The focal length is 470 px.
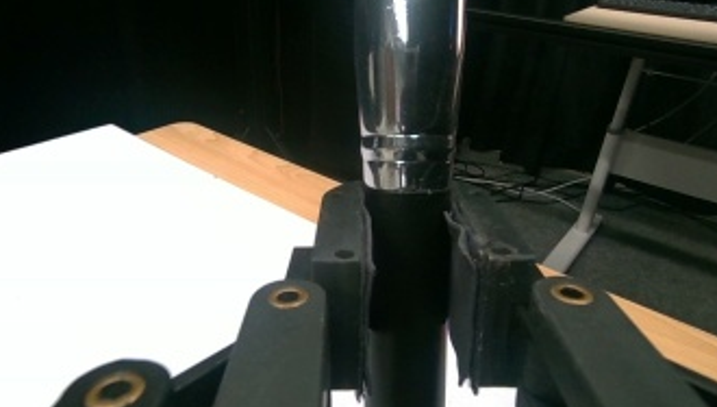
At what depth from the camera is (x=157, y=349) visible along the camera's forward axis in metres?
0.28

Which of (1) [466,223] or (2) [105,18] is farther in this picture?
(2) [105,18]

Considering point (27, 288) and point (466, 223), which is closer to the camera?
point (466, 223)

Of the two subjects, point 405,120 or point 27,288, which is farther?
point 27,288

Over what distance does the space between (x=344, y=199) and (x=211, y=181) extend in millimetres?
388

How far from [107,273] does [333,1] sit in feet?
3.70

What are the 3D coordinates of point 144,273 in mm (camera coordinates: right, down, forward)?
(-154, 50, 342)

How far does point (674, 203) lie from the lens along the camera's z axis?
1763 mm

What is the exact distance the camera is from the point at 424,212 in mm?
92

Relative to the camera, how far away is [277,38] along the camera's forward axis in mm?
1429

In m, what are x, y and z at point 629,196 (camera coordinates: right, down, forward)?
(1.080, -0.026, 1.867)

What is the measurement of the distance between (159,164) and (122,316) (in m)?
0.23

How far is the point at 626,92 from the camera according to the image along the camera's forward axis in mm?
1309

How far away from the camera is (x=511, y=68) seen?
183.9 centimetres

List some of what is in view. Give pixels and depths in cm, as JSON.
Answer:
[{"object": "chrome ferrule", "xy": [413, 51], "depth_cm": 8.3}]

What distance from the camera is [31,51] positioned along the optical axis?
0.91m

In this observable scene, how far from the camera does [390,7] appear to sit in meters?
0.08

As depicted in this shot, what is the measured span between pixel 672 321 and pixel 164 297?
0.36 meters
